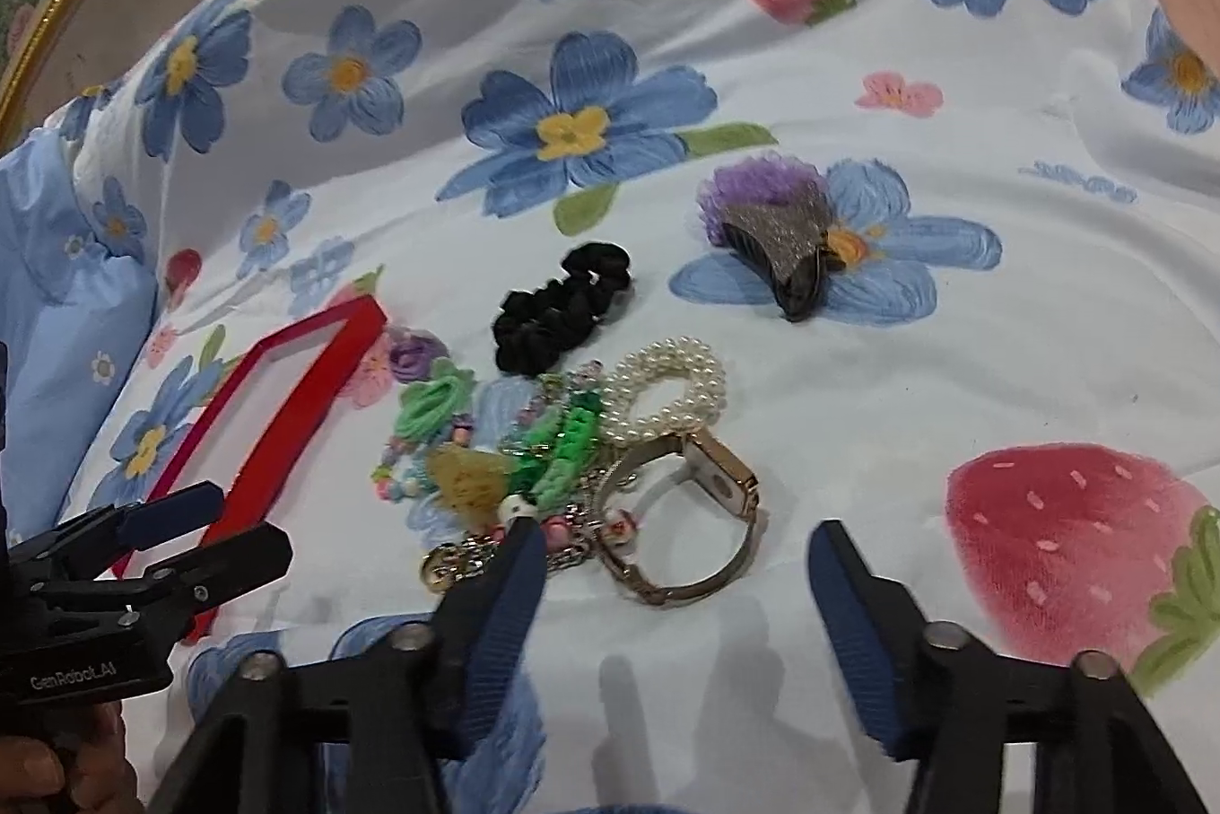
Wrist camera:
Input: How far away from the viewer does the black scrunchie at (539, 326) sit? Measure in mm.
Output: 291mm.
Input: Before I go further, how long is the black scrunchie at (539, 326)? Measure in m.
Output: 0.094m.
